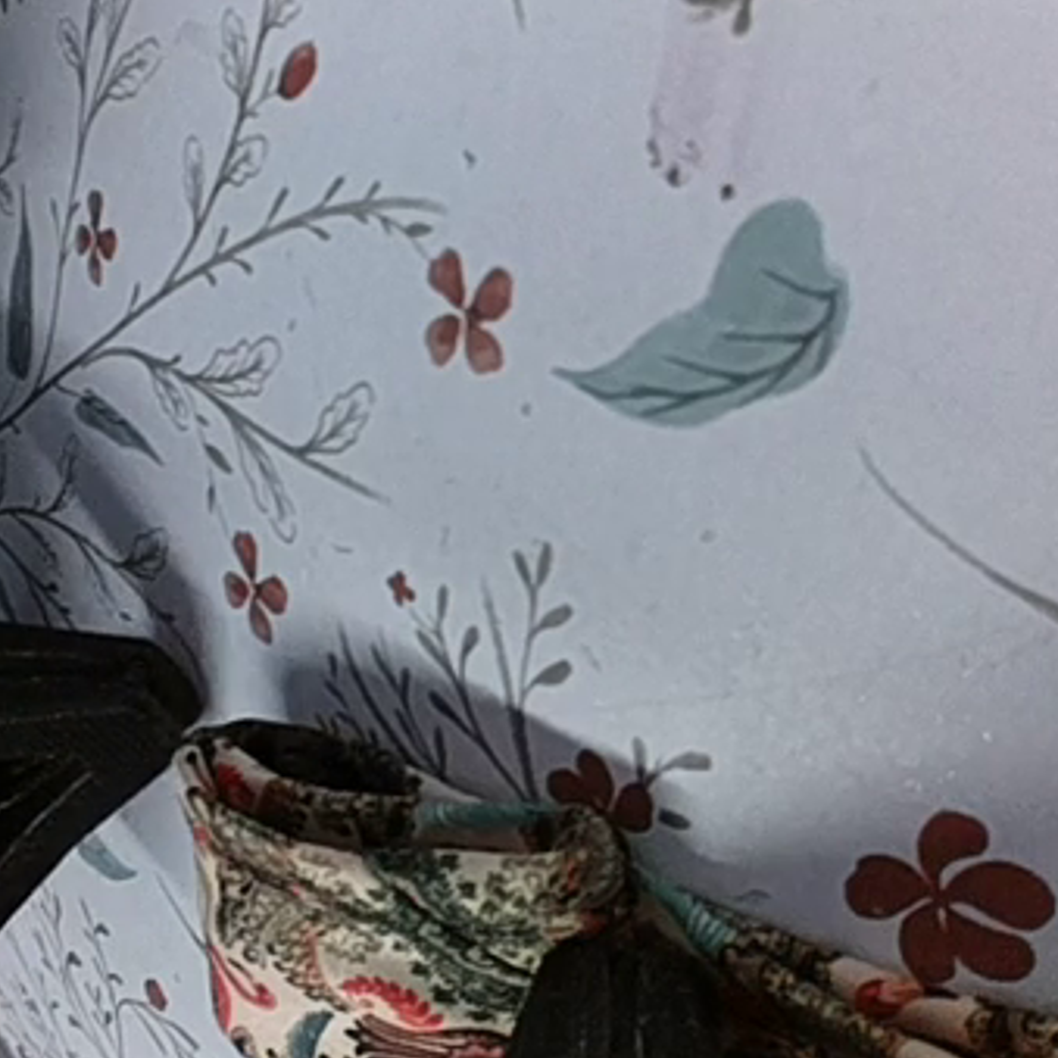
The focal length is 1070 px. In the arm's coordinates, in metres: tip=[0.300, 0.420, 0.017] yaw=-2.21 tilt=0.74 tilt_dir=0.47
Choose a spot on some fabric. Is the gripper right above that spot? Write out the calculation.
Fabric: pixel (382, 915)
Going straight down, the gripper lands at: (648, 958)
Offset right in the picture ≈ -0.018 m
Offset up in the picture ≈ 0.008 m
Picture right, in the arm's axes = (cos(yaw), sin(yaw)) = (cos(-2.21), sin(-2.21)) = (-0.597, -0.803)
Picture up, in the arm's axes = (-sin(yaw), cos(yaw)) = (0.803, -0.597)
Move = offset right × picture right + offset up × picture up = -0.018 × (-0.597, -0.803) + 0.008 × (0.803, -0.597) = (0.017, 0.010) m
Target = tip + move = (0.300, 0.420) + (0.017, 0.010) = (0.317, 0.430) m
Distance to move = √(0.017² + 0.010²) = 0.01972 m
Lined up (within 0.02 m)? 0.01972 < 0.02, so yes
